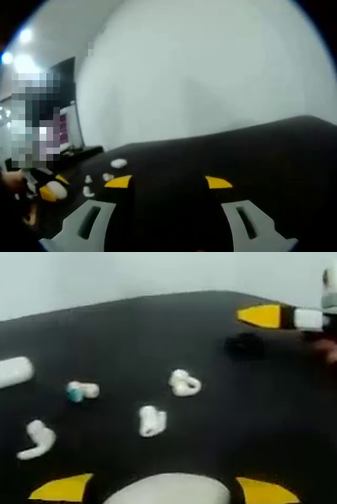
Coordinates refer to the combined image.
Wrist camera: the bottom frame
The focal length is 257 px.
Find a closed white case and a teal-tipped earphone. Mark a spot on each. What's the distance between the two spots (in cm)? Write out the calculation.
Closed white case: at (7, 373), depth ≈ 23.5 cm
Teal-tipped earphone: at (81, 390), depth ≈ 22.0 cm
Gap in the image plane ≈ 9.3 cm
Depth gap = 23.5 − 22.0 = 1.5 cm
Straight-line distance = √(gap in the image plane² + depth gap²) = √(9.3² + 1.5²) = 9.4 cm
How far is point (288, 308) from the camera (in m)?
0.272
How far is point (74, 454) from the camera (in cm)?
16.1
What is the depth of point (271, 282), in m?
0.745
